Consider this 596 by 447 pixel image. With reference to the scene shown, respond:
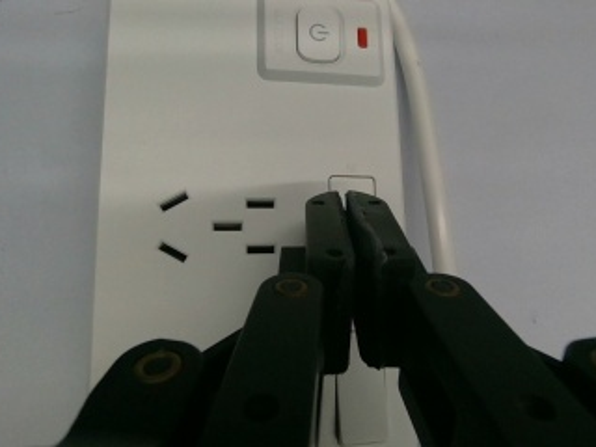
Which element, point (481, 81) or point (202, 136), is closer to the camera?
point (202, 136)

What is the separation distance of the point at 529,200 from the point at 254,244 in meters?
0.110

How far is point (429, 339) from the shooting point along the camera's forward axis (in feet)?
0.212

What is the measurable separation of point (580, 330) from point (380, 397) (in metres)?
0.092

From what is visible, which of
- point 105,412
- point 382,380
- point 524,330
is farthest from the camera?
point 524,330

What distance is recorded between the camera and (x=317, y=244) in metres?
0.081

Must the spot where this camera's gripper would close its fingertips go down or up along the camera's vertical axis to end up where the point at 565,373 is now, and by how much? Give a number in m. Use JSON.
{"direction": "down", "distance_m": 0.021}

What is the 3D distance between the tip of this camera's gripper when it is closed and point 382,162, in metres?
0.024

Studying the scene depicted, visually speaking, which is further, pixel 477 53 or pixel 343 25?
pixel 477 53

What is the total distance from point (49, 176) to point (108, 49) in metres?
0.046

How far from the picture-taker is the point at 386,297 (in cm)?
7.6

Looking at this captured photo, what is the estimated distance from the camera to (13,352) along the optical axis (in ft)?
0.402

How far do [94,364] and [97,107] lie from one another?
0.270ft

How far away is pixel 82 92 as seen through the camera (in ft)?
0.447

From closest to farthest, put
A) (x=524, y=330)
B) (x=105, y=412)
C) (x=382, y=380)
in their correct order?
1. (x=105, y=412)
2. (x=382, y=380)
3. (x=524, y=330)

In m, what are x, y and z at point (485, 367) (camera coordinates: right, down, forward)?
(0.026, 0.020, 0.054)

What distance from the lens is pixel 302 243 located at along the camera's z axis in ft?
0.370

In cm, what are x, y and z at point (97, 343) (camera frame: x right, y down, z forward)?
(-5.1, 3.0, 10.4)

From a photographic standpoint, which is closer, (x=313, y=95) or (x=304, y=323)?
(x=304, y=323)

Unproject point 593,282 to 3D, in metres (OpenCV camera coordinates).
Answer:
(0.114, 0.023, 0.150)

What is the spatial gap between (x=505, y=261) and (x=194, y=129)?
11.8 cm

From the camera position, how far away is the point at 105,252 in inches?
4.23

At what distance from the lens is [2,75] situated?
13.4cm

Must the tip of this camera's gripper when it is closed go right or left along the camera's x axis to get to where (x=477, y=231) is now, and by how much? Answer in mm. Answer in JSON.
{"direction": "right", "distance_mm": 52}

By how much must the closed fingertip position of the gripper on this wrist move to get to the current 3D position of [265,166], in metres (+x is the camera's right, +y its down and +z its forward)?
(-0.024, -0.018, 0.004)

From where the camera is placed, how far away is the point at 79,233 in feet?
0.425

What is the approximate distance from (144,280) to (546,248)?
142 millimetres
